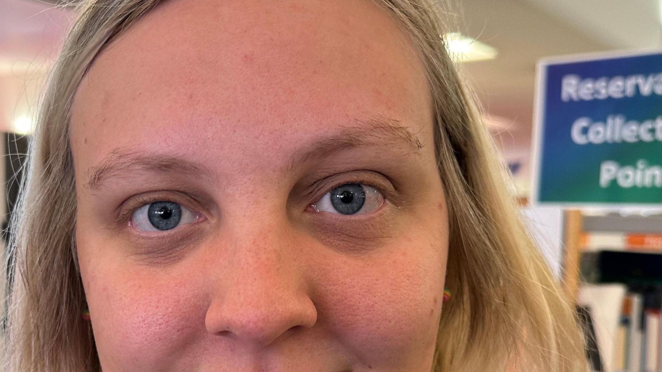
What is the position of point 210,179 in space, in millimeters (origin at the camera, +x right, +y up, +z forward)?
(-126, 7, 770)

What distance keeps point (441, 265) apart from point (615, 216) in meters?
1.45

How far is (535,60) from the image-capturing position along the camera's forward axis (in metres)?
6.01

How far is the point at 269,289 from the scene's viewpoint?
0.71m

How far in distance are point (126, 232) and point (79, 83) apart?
8.4 inches

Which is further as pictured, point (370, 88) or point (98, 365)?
point (98, 365)

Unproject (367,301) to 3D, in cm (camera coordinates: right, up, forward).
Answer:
(3, -12, 76)

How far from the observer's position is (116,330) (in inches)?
29.9

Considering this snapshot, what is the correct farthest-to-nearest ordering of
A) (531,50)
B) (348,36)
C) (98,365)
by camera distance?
(531,50)
(98,365)
(348,36)

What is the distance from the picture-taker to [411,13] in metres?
0.95

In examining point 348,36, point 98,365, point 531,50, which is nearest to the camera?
point 348,36

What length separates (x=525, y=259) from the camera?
3.59 ft

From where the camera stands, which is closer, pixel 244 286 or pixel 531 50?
pixel 244 286

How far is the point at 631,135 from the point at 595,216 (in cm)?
31

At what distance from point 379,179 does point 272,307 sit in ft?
0.67

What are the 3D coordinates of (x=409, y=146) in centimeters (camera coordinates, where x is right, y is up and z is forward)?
(8, 4, 84)

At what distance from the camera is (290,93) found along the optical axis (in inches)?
30.6

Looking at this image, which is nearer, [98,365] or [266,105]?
[266,105]

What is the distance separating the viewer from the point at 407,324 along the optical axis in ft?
2.55

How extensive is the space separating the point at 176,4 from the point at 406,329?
1.46 feet

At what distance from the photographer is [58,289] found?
97 cm

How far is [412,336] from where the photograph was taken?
2.58 ft

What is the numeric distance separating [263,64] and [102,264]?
28cm
